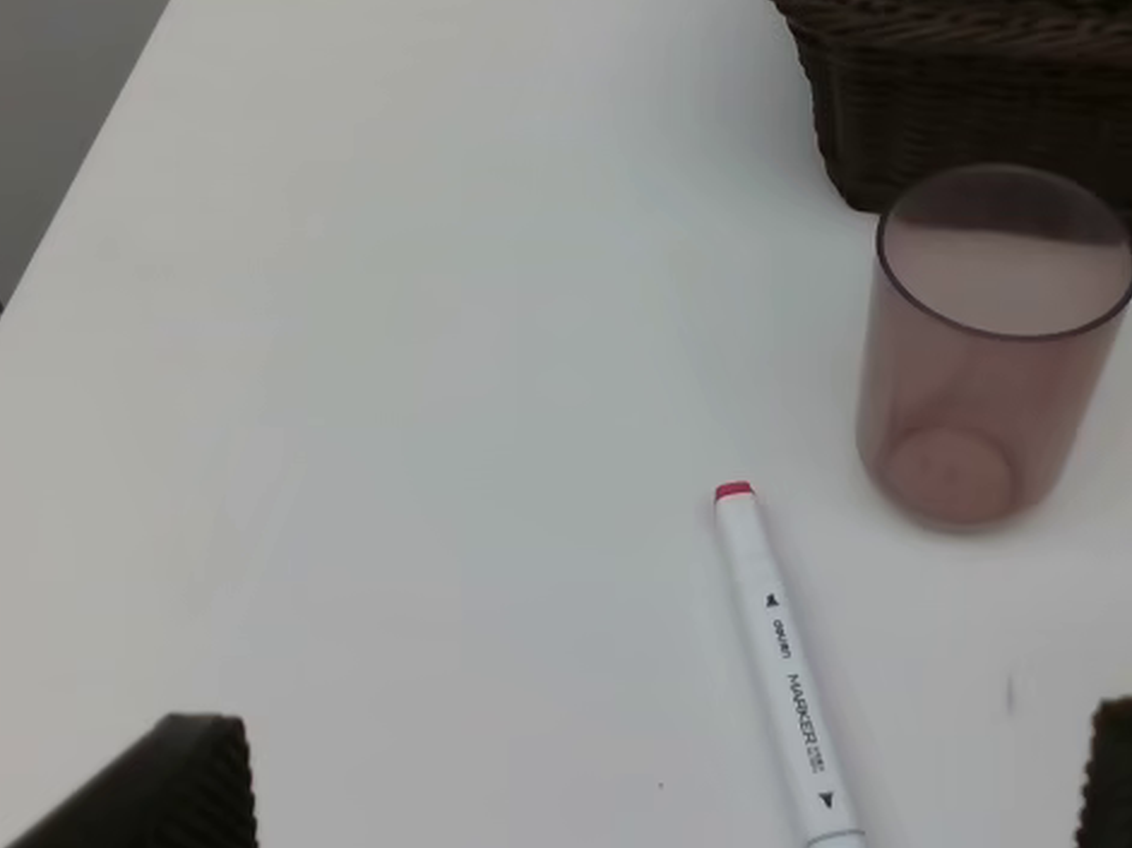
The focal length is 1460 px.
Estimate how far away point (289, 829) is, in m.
0.35
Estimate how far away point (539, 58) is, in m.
0.55
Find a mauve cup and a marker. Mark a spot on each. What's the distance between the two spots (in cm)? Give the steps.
Mauve cup: at (1008, 270), depth ≈ 37.1 cm
Marker: at (832, 832), depth ≈ 33.8 cm
Difference in the image plane ≈ 14.1 cm
Depth difference = 37.1 - 33.8 = 3.3 cm
Straight-line distance = sqrt(difference in the image plane^2 + depth difference^2) = sqrt(14.1^2 + 3.3^2) = 14.5 cm
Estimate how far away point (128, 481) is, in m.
0.43
